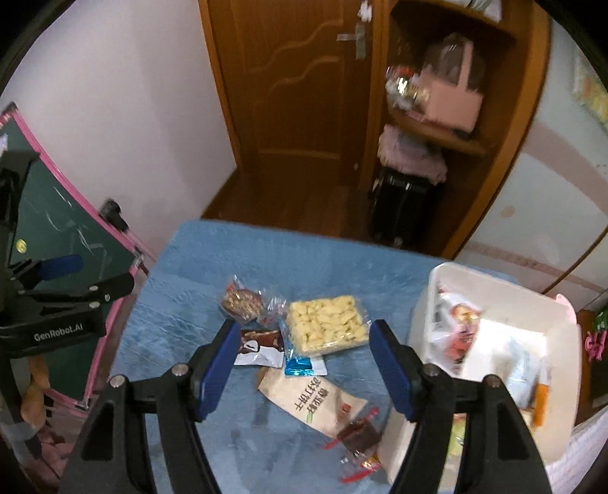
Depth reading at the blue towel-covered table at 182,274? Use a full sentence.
From where the picture was taken, the blue towel-covered table at 182,274 is about 33.9 centimeters away.

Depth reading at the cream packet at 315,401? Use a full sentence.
From where the picture was taken, the cream packet at 315,401 is about 22.4 centimeters away.

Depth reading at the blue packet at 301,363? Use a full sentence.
From where the picture was taken, the blue packet at 301,363 is about 24.7 centimeters away.

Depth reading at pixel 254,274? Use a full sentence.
From where the picture was taken, pixel 254,274 is about 33.4 centimeters away.

